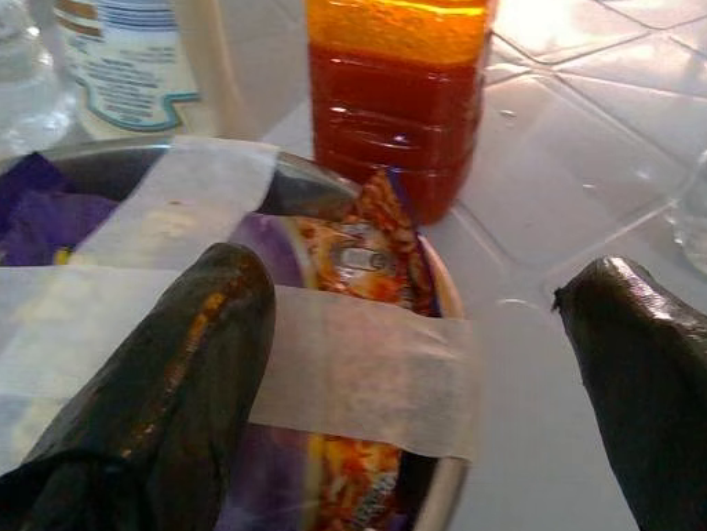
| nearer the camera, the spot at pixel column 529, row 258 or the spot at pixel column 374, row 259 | The spot at pixel column 374, row 259. |
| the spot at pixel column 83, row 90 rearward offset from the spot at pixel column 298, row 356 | 0.087 m. |
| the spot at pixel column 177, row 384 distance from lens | 0.063 m. |
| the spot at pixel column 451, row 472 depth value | 0.106 m. |
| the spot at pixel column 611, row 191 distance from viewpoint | 0.227 m. |
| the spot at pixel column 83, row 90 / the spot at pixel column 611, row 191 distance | 0.207 m. |
